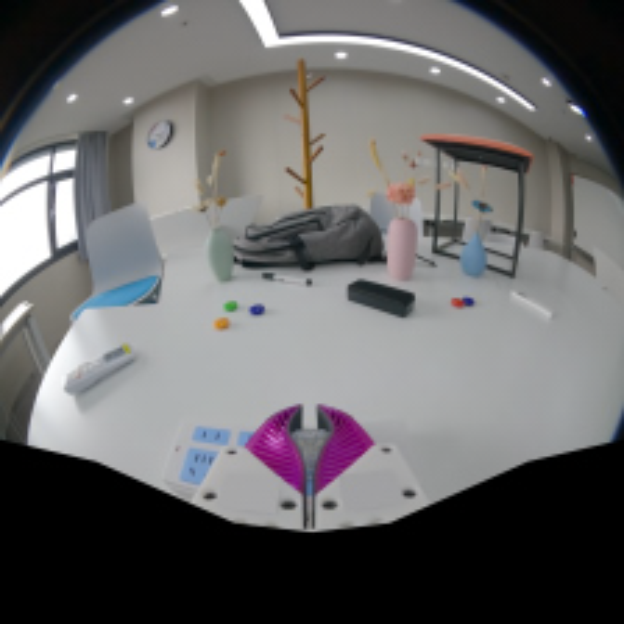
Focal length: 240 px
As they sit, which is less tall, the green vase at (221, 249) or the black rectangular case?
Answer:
the black rectangular case
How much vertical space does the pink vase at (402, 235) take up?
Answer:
6.0 in
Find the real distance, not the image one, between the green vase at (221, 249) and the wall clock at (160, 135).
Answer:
102.6 in
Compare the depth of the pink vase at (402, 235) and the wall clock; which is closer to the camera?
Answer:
the pink vase
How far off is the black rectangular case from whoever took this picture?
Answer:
18.2 in
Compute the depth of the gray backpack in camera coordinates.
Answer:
26.6 in
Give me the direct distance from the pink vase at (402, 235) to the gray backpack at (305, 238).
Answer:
10.8 in
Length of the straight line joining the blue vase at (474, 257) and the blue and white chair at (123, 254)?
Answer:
57.4 in
